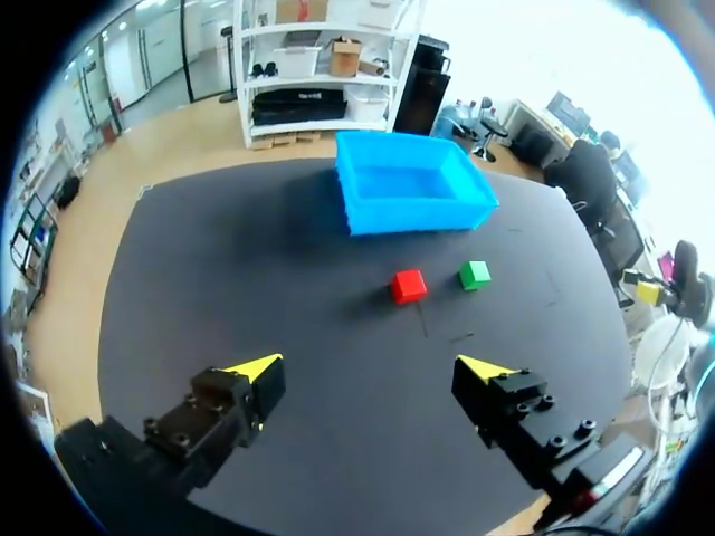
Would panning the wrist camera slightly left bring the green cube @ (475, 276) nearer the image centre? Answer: No
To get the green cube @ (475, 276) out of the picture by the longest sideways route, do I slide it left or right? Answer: Left
